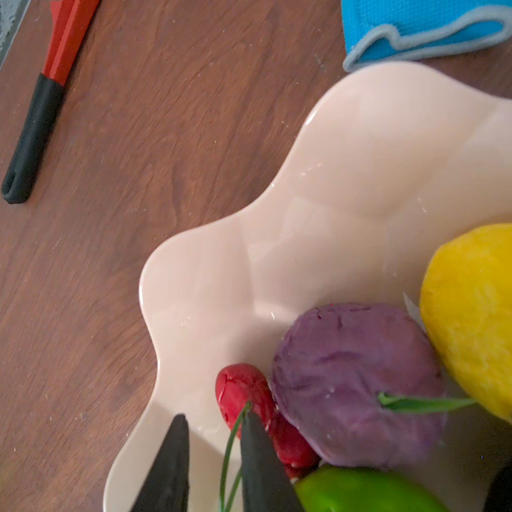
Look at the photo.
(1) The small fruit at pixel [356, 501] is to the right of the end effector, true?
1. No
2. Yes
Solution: 2
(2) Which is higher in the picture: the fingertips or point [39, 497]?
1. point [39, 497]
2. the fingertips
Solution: 2
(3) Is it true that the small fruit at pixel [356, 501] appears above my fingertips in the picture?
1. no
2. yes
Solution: 1
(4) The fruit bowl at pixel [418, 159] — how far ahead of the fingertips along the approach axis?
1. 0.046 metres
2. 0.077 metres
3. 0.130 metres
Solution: 1
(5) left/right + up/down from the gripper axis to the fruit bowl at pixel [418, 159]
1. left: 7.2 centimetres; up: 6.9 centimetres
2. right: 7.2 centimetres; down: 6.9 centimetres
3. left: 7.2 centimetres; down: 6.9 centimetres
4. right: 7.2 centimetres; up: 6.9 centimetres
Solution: 4
